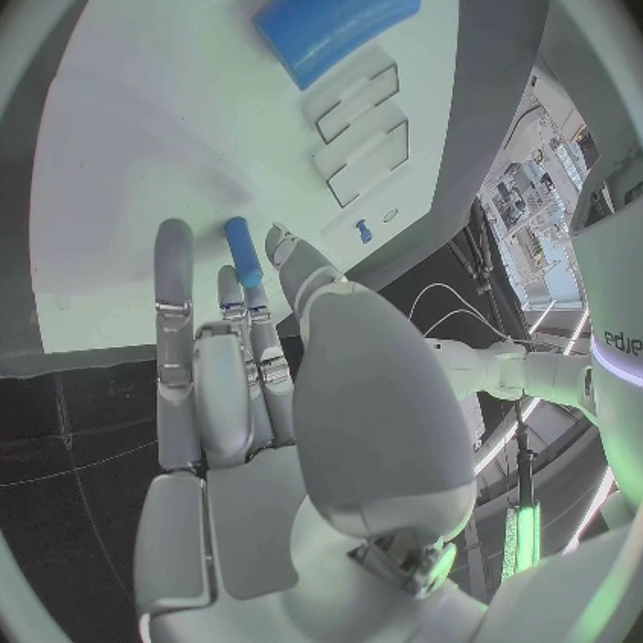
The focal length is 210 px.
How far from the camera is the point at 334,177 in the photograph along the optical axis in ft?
0.418

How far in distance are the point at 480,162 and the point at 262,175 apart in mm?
336

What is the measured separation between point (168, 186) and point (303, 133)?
0.085 m

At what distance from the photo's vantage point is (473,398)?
3.312 ft

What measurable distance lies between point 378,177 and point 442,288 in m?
0.680

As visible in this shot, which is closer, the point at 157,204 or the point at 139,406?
the point at 157,204

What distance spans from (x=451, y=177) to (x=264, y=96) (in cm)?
28.5

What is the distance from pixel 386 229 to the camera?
284mm

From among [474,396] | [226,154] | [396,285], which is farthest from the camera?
[474,396]

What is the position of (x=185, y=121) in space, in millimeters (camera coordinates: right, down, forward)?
(-63, -76, 66)

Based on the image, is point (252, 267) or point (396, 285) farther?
point (396, 285)

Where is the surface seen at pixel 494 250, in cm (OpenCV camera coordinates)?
(118.7, -38.6, 108.9)

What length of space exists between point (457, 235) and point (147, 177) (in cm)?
89.2

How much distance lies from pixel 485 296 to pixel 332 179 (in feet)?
2.573

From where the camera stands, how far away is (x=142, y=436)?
498 millimetres

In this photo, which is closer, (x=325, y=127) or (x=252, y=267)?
(x=325, y=127)

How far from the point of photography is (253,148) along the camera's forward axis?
100mm

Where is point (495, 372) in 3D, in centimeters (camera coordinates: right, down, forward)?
(42.1, 9.7, 38.6)

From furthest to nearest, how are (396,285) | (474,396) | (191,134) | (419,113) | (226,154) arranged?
(474,396) → (396,285) → (419,113) → (226,154) → (191,134)

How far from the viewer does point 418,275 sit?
0.706 m

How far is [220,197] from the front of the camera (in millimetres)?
115

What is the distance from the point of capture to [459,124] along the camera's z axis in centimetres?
14.7

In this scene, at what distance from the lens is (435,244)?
55.7 centimetres
